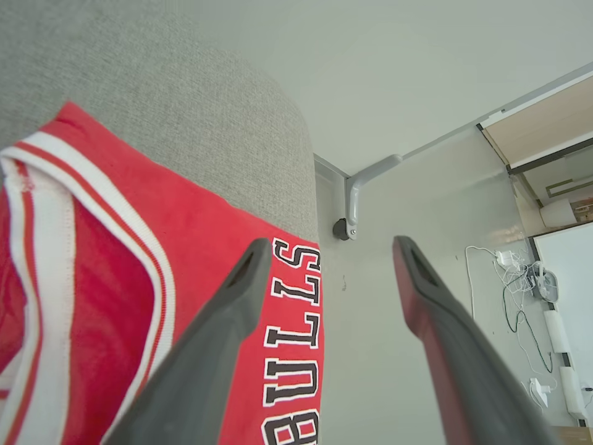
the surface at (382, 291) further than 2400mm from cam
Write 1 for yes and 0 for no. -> 0
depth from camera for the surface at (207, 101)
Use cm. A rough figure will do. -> 25cm
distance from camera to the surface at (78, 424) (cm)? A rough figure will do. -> 11cm
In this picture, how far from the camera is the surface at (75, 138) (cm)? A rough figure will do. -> 14cm
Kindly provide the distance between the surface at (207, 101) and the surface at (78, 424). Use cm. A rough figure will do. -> 22cm
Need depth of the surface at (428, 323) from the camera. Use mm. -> 75mm
